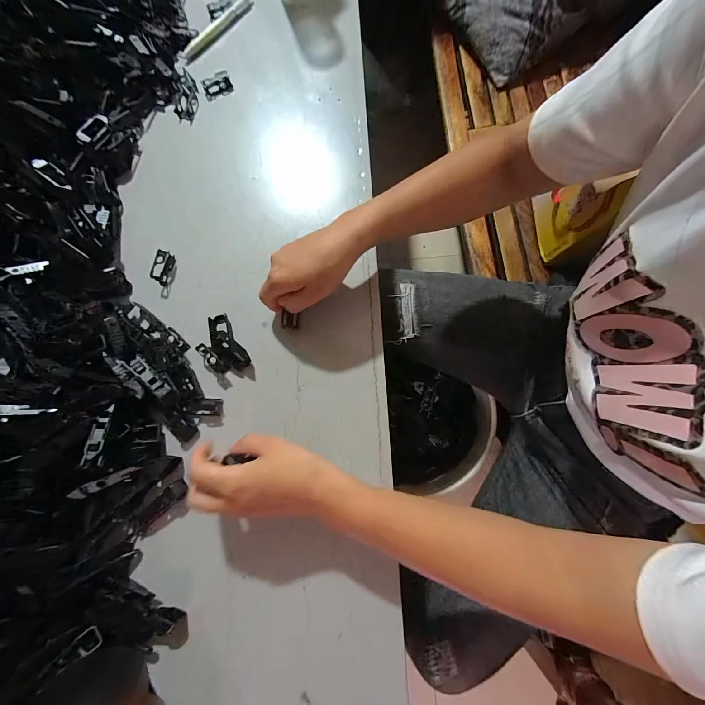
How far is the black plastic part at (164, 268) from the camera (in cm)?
37.6
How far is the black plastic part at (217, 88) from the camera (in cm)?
44.1
